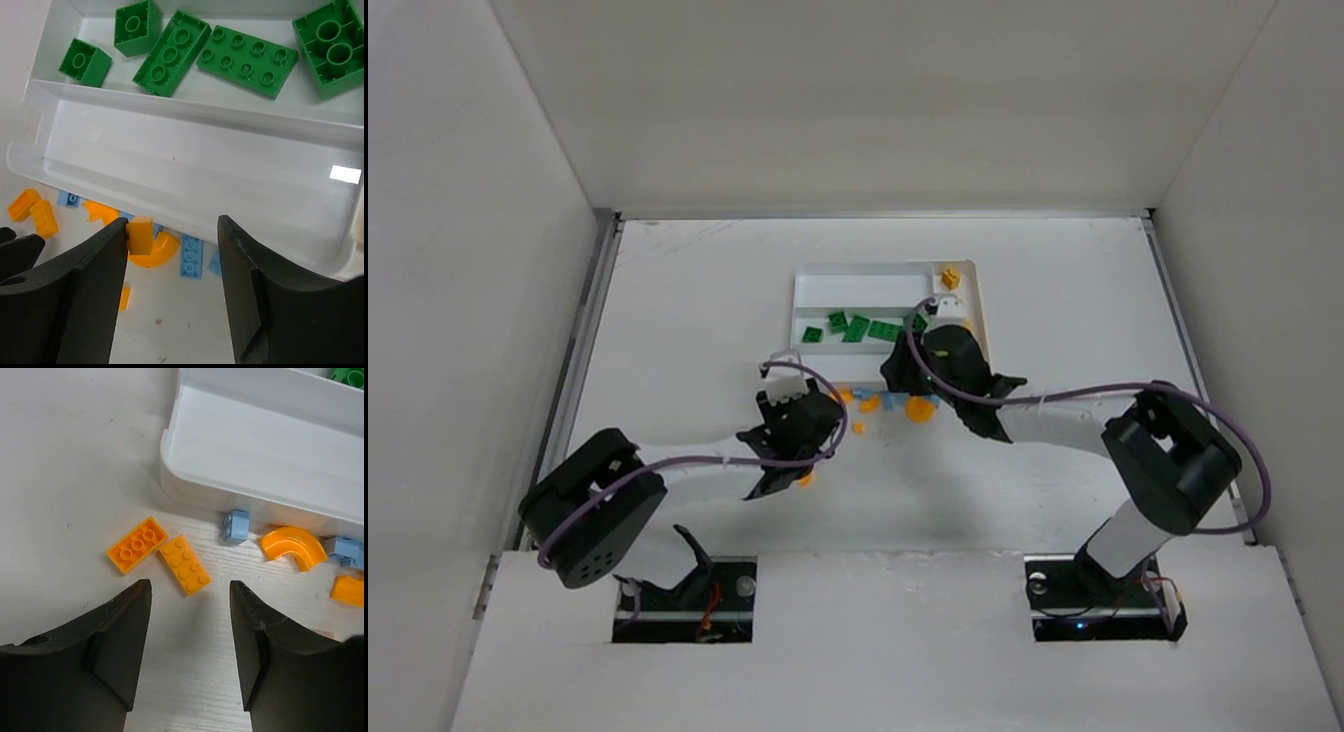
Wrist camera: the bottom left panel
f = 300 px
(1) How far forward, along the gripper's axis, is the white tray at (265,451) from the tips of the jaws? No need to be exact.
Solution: 3 in
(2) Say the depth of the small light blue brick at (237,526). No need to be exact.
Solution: 7 in
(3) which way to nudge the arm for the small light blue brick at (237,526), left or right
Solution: Right
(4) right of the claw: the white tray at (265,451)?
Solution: Yes
